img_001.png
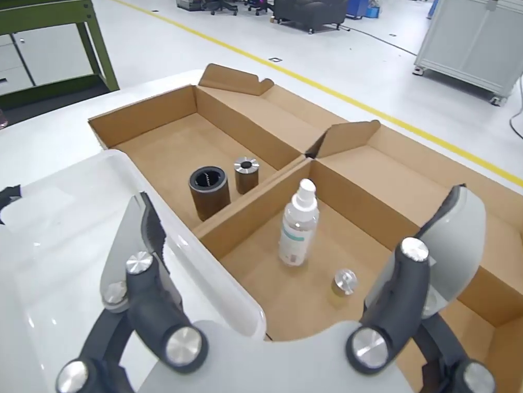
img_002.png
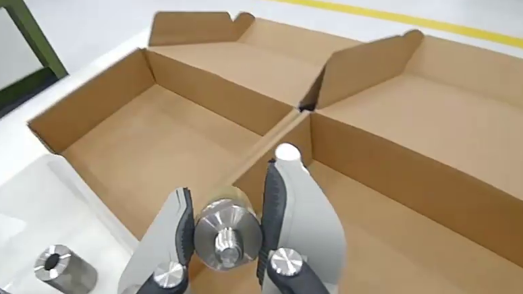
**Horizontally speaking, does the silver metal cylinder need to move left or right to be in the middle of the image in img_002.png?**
right

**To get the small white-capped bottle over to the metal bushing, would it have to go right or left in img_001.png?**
left

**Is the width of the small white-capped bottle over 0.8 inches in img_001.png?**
yes

